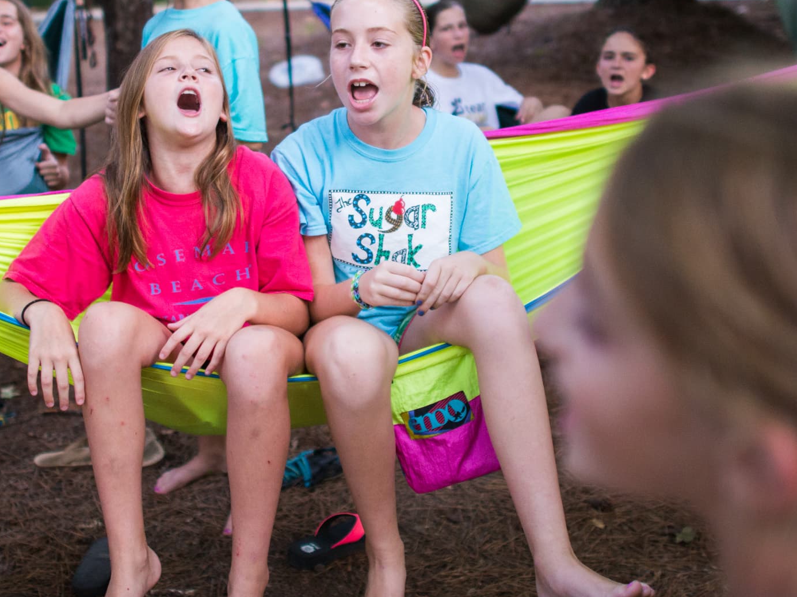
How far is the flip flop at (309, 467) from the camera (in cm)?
227.1
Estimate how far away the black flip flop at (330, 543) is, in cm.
194.4
